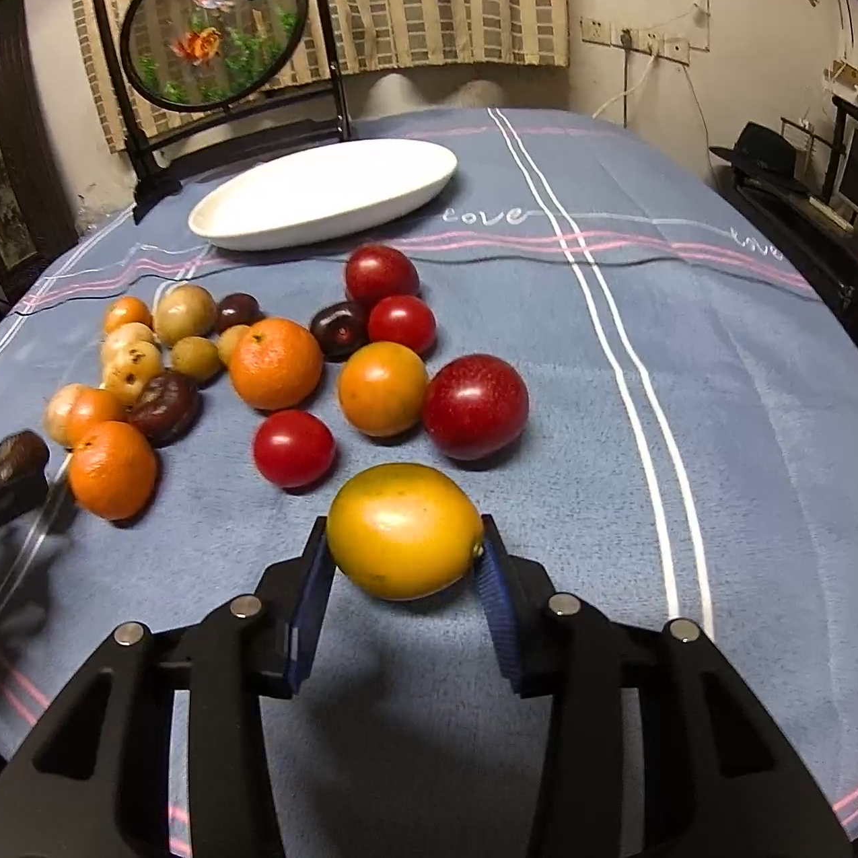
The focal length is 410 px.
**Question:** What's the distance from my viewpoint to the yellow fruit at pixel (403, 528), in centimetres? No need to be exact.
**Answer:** 10 cm from the camera.

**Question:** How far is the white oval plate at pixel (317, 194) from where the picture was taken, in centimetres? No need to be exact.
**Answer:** It's 37 cm away.

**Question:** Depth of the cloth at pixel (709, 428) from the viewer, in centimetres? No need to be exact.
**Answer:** About 15 cm from the camera.

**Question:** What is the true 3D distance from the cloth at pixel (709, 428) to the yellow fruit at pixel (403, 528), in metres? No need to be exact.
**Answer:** Approximately 0.15 m.

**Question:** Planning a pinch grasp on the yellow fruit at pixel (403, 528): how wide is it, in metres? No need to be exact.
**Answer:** Roughly 0.04 m.

